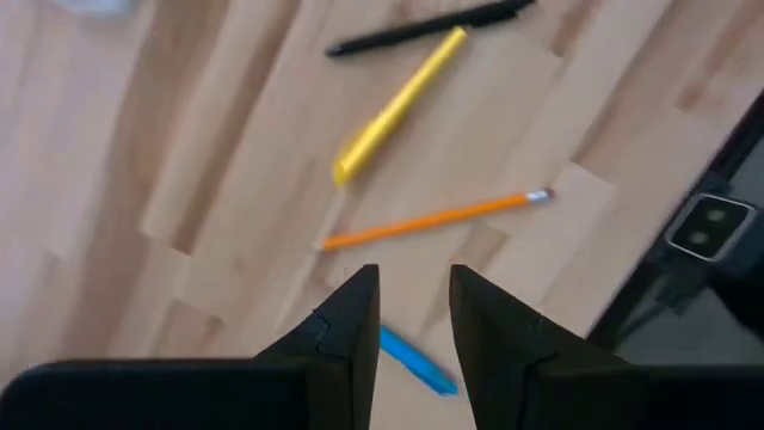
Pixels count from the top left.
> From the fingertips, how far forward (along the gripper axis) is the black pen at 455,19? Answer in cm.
19.5
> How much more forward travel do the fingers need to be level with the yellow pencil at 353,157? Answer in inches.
7.0
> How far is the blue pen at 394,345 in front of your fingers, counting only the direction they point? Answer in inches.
6.4
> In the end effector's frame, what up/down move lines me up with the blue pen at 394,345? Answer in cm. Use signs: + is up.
-14.9
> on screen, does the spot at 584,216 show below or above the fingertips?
above
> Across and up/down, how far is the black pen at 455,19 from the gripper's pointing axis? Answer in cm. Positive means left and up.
(-3.7, 9.3)
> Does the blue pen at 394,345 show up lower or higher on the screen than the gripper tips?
lower
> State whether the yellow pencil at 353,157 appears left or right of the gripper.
left
